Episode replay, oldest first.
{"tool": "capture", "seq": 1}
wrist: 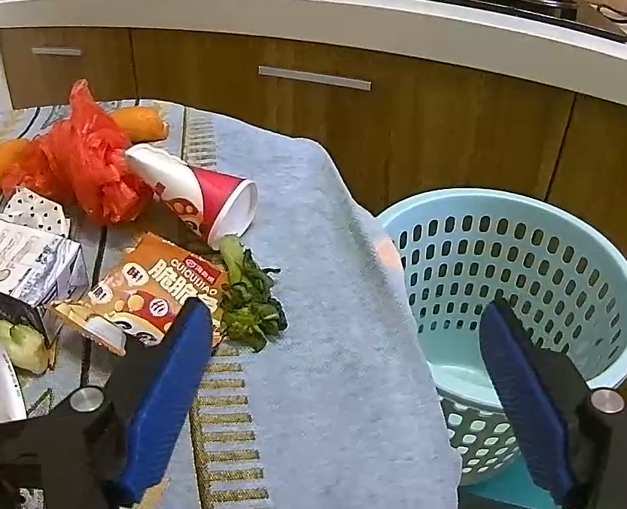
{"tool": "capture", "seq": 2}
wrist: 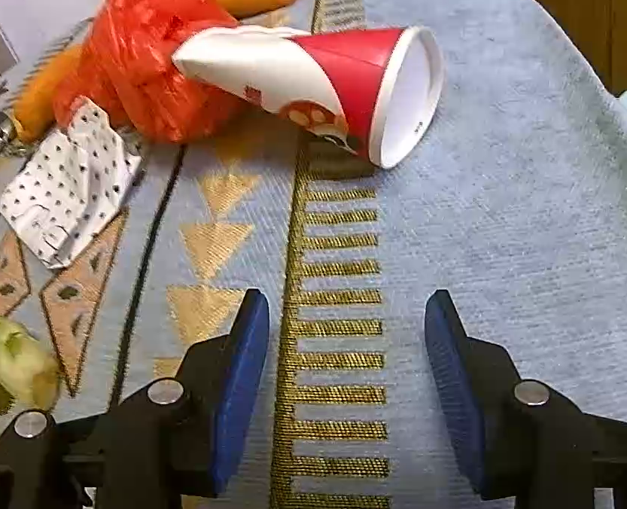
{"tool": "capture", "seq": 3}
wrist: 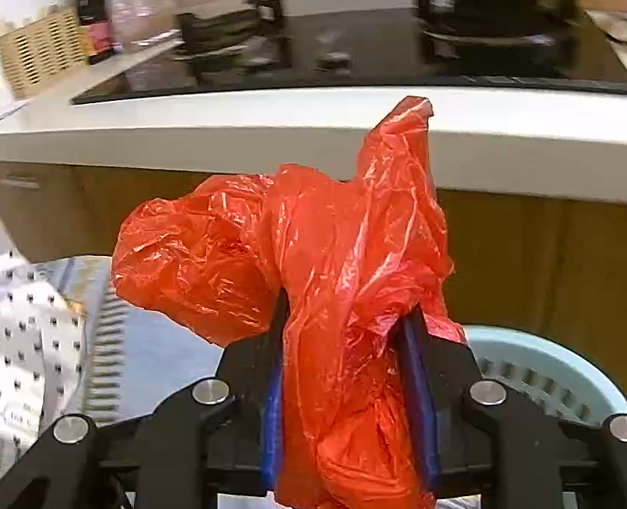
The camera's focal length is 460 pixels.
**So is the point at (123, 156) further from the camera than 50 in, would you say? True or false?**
False.

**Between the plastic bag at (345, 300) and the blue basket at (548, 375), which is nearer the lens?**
The plastic bag.

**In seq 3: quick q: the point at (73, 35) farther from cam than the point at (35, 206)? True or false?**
True.

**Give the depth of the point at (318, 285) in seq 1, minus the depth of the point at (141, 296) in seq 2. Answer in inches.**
5.0 in.

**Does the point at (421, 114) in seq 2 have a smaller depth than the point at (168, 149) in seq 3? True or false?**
True.

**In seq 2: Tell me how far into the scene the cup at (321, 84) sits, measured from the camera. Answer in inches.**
5.3 in.

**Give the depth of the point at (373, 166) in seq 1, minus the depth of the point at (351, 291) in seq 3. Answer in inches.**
19.0 in.

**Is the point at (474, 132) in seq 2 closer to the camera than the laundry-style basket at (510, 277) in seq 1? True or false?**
True.

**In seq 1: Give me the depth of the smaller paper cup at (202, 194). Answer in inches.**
10.9 in.

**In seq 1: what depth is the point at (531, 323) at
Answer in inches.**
19.9 in.

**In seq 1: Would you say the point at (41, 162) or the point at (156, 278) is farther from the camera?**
The point at (41, 162).

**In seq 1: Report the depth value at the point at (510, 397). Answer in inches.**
3.7 in.

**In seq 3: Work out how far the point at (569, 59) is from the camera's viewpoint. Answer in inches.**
14.9 in.

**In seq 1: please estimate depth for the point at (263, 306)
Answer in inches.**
9.9 in.

